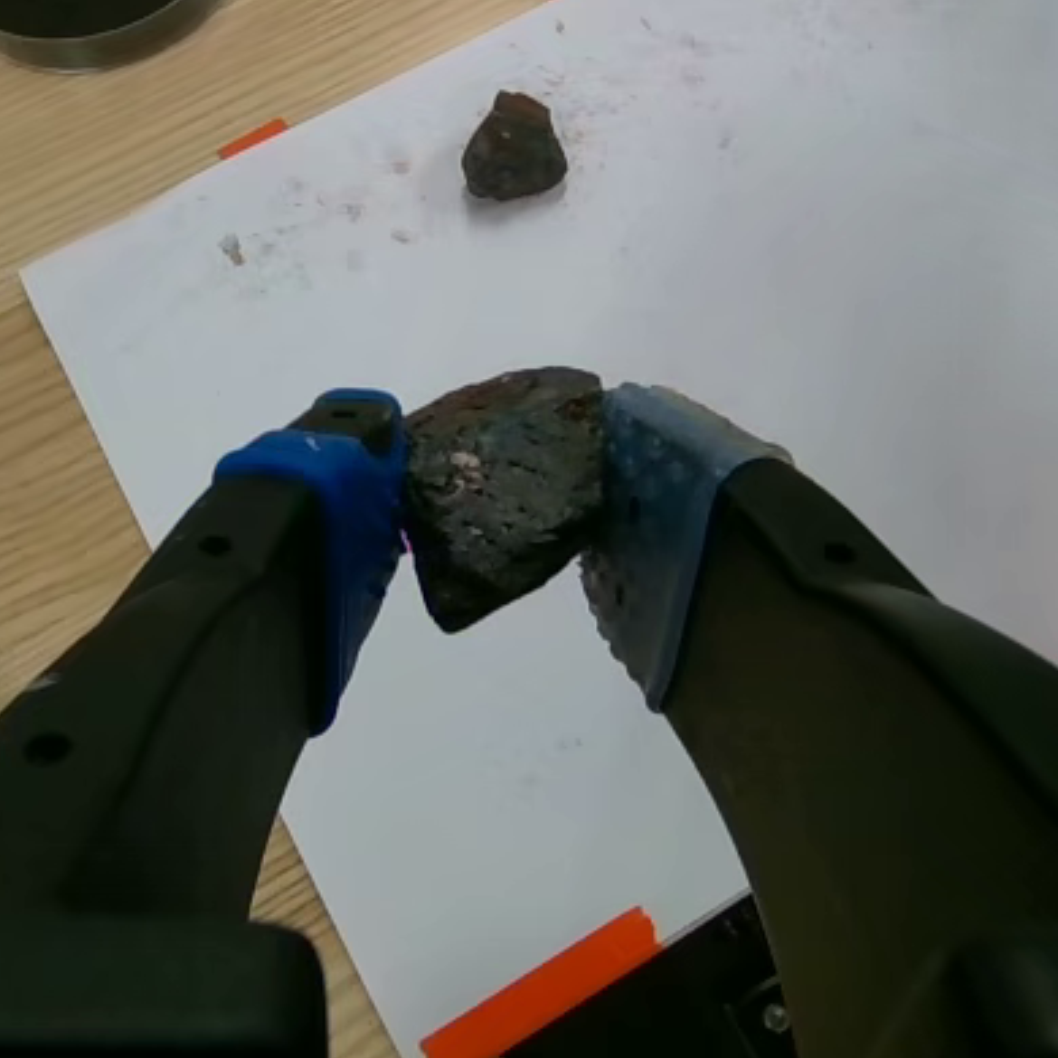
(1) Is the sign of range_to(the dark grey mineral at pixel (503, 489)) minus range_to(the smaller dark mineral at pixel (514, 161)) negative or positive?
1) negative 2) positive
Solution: 1)
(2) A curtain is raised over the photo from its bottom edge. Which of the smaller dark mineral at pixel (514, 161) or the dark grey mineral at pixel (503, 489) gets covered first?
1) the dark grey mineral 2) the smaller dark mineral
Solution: 1)
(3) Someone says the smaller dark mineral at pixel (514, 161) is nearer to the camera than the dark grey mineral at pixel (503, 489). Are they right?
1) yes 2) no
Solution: 2)
